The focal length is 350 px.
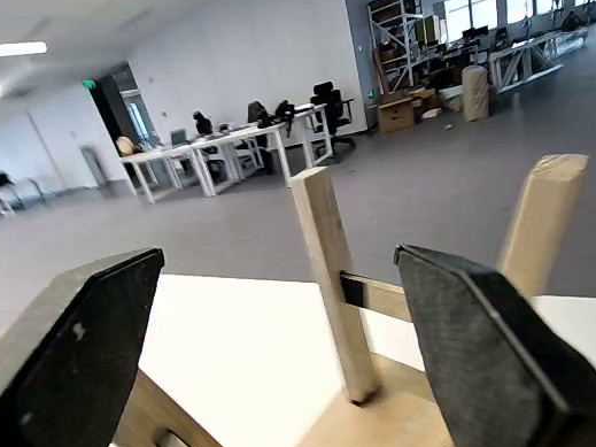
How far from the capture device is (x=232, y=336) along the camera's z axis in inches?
19.51

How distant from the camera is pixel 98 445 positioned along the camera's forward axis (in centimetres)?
6.5

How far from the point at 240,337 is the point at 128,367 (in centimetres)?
43.4

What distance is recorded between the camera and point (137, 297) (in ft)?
0.273

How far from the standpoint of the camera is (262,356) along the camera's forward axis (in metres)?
0.439

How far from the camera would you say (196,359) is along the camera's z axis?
465 mm

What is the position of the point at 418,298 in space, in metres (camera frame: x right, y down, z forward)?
(0.030, 0.019, 0.088)

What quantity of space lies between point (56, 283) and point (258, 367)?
39.1 cm

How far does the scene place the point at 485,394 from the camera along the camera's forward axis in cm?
6.4

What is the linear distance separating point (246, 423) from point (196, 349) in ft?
0.551

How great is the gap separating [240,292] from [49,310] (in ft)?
1.809

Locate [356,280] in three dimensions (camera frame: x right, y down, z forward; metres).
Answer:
(0.039, 0.038, 0.231)

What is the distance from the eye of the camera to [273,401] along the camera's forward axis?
0.366m

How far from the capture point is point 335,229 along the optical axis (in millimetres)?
226

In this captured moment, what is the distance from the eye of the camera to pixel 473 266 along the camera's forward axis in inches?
2.96

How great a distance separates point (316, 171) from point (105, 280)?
0.158 m

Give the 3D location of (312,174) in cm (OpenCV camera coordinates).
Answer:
(0.9, -3.0, 21.3)

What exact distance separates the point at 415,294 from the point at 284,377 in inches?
13.74
